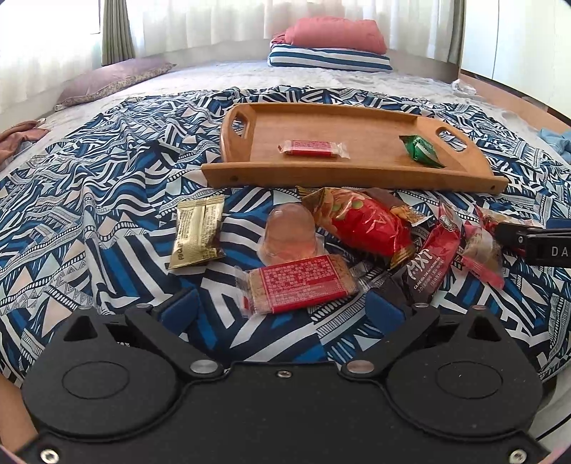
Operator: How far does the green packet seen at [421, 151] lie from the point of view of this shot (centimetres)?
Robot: 30.2
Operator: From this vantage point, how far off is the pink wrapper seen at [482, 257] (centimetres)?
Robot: 16.6
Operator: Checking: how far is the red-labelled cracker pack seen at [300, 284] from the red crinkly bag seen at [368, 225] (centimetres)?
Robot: 5.8
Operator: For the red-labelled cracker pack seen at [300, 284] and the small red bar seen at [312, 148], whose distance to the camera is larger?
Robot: small red bar
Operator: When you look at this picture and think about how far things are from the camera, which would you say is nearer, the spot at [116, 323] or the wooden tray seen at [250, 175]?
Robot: spot at [116, 323]
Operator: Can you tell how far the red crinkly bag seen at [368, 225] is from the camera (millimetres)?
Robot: 168
